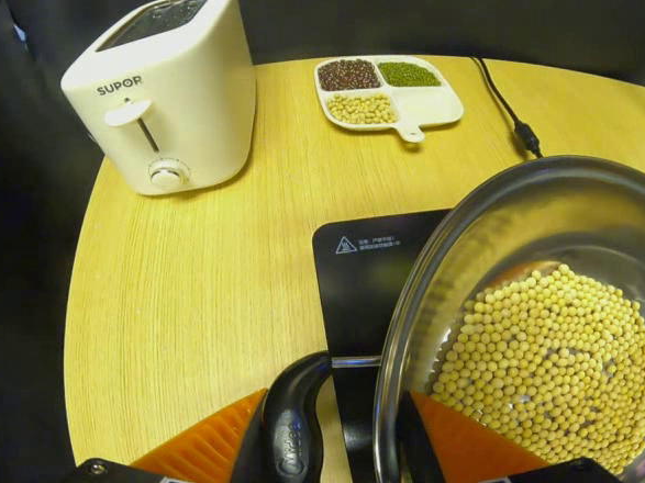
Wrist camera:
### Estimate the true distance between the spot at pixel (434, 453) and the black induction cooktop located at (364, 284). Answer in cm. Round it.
13 cm

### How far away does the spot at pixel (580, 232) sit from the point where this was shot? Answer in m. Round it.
0.18 m

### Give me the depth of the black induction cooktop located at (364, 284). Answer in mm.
210 mm

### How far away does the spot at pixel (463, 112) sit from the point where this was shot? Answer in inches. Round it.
13 in

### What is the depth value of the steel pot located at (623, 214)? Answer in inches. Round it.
6 in

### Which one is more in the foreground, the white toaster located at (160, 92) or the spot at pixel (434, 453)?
The spot at pixel (434, 453)

